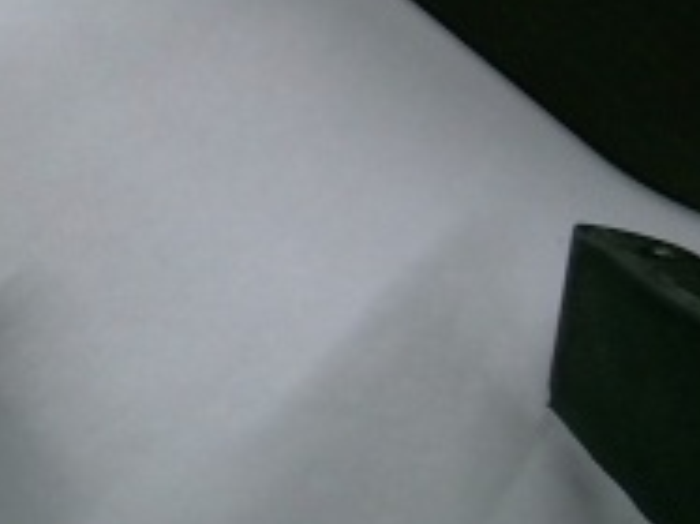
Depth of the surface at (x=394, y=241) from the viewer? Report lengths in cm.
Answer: 12.1 cm.
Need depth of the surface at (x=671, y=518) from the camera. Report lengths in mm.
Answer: It's 83 mm away.
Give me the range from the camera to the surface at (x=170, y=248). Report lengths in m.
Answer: About 0.112 m.
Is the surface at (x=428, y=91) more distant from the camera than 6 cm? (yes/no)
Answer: Yes
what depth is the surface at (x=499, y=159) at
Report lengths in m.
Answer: 0.132 m, roughly.
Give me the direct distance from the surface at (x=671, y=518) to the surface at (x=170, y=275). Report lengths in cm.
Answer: Best guess: 6.4 cm.
